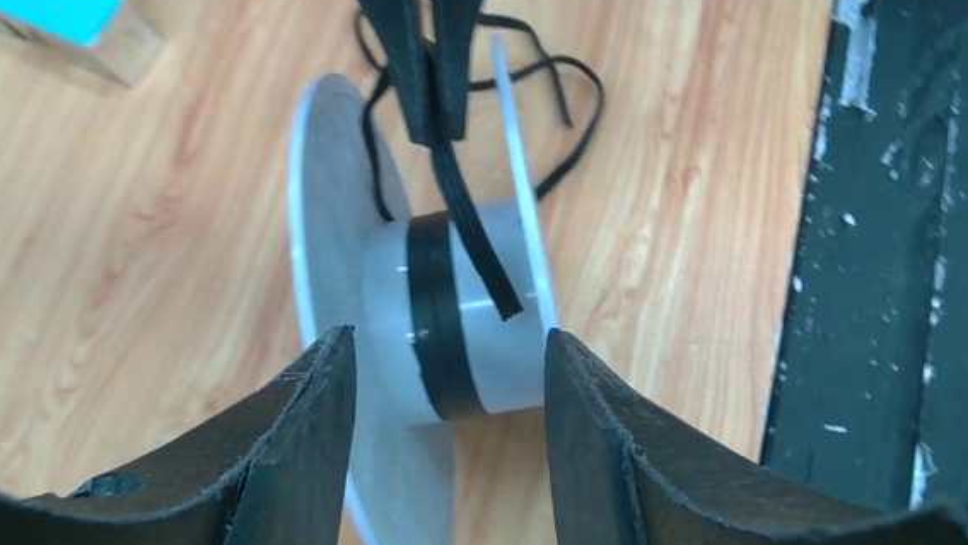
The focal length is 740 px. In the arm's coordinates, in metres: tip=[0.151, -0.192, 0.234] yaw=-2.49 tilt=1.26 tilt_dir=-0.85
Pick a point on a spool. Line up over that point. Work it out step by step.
Spool: at (384, 275)
Where the gripper would land: (550, 456)
Error right in the image ~ -0.043 m
Error up in the image ~ 0.049 m
Image right, in the arm's axes = (cos(yaw), sin(yaw)) = (cos(-2.49), sin(-2.49)) = (-0.795, -0.606)
Image up, in the arm's axes = (-sin(yaw), cos(yaw)) = (0.606, -0.795)
Move = error right * image right + error up * image up = -0.043 * (-0.795, -0.606) + 0.049 * (0.606, -0.795) = (0.064, -0.013) m
Target = tip + move = (0.151, -0.192) + (0.064, -0.013) = (0.215, -0.205) m
Distance to move = sqrt(0.064**2 + (-0.013)**2) = 0.065 m
Lined up to begin with (within 0.02 m)? 0.065 >= 0.02, so no
